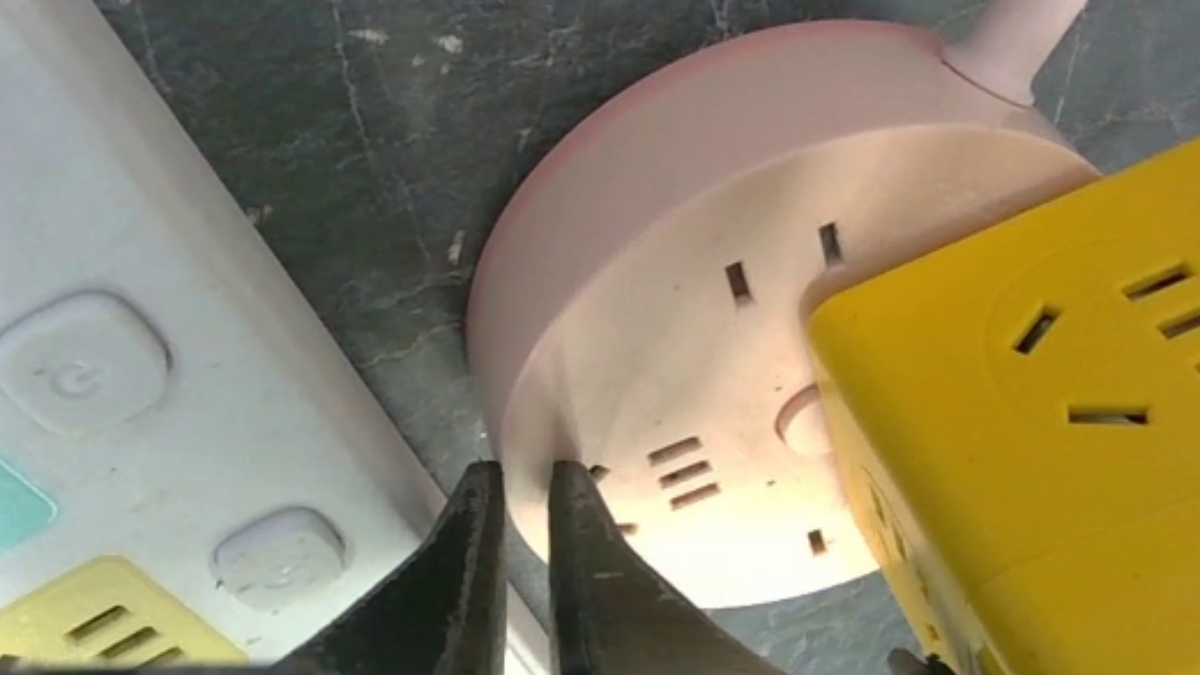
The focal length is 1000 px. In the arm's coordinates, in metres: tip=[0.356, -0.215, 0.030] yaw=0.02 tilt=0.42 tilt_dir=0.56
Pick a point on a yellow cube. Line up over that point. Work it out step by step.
Yellow cube: at (1164, 390)
Spot straight below the gripper: (471, 376)
Gap right in the picture ~ 0.060 m
Gap up in the picture ~ 0.035 m
Picture right, in the arm's axes = (cos(yaw), sin(yaw)) = (cos(0.02), sin(0.02)) = (1.000, 0.020)
Picture up, in the arm's axes = (-sin(yaw), cos(yaw)) = (-0.020, 1.000)
Move = gap right * picture right + gap up * picture up = 0.060 * (1.000, 0.020) + 0.035 * (-0.020, 1.000) = (0.059, 0.036) m
New position = tip + move = (0.356, -0.215) + (0.059, 0.036) = (0.415, -0.179) m
Distance to move = sqrt(0.059**2 + 0.036**2) = 0.069 m
Lined up to begin with (within 0.02 m)? 0.069 >= 0.02, so no
